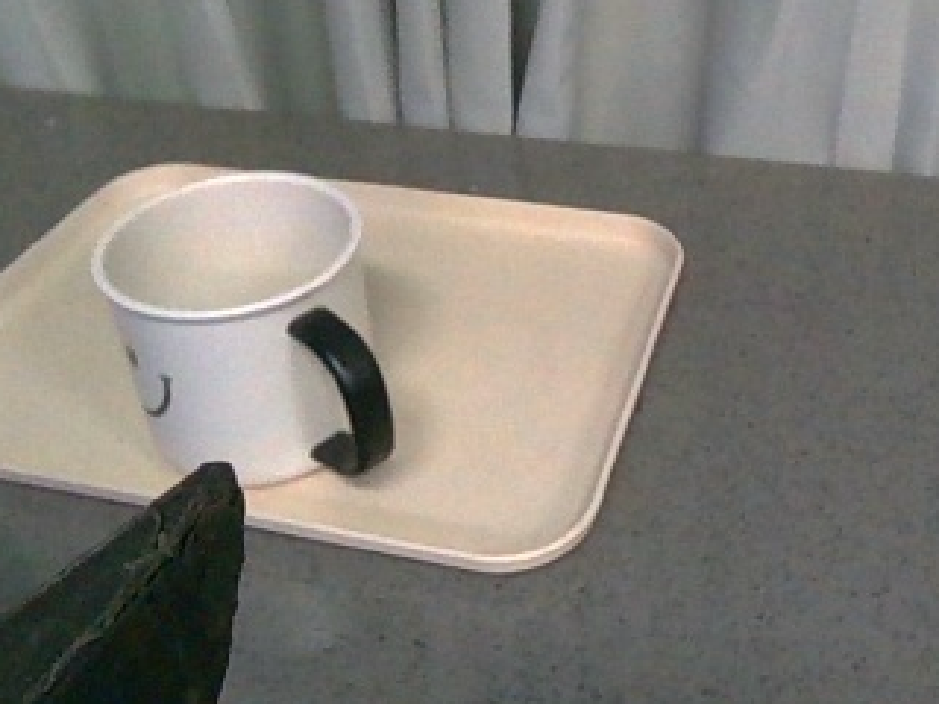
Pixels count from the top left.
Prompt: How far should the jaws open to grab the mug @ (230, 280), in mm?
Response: 83mm

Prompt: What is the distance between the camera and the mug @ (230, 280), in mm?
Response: 462mm

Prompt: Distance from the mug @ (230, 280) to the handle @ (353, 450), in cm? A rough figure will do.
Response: 9cm

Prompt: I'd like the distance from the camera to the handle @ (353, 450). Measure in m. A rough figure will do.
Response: 0.42m

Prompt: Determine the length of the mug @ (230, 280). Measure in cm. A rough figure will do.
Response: 12cm

